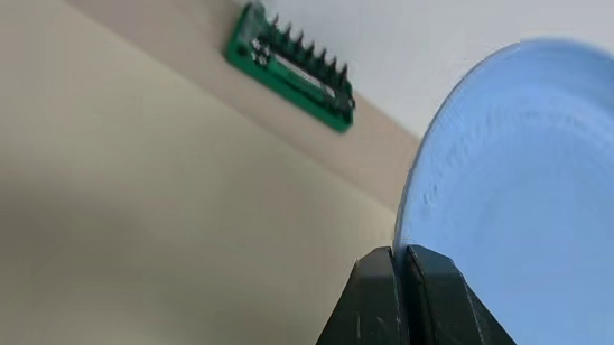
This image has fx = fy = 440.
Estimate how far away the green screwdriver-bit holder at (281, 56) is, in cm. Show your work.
Real size: about 14.6 cm
Opposite edges: (235, 26), (355, 105)
Size in pixels = sqrt((355 - 235)^2 + (105 - 26)^2) = 144 px
Depth = focal length * real size / size in pixels = 440 * 14.6 / 144 = 44.6 cm
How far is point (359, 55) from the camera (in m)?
0.524
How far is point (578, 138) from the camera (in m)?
0.175
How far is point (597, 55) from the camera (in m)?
0.174
